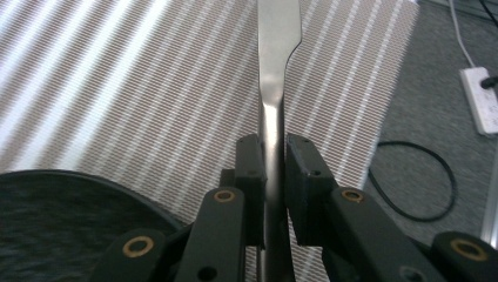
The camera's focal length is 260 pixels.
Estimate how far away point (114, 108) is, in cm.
15.3
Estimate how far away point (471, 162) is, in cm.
82.6
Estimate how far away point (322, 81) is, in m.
0.16
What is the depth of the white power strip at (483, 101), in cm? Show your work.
True size ~ 22.5 cm
Edges: (473, 68), (493, 132)
Size in pixels = sqrt((493 - 473)**2 + (132 - 68)**2) = 67 px
Distance = focal length * true size / size in pixels = 260 * 22.5 / 67 = 87.3 cm
